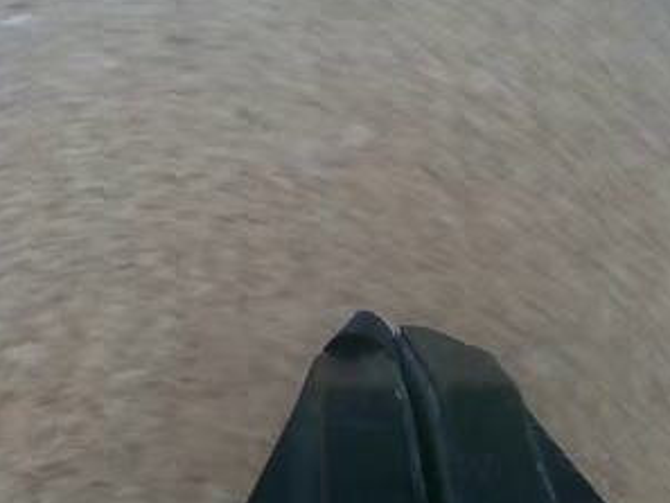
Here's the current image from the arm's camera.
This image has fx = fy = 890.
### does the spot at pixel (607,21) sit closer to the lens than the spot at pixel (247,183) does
nope

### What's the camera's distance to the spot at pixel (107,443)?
3.9 inches

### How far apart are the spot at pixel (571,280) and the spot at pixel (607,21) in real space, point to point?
2.4 inches

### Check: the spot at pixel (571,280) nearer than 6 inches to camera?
yep

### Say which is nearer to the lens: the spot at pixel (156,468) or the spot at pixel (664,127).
the spot at pixel (156,468)

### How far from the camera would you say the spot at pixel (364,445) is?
2.9 inches

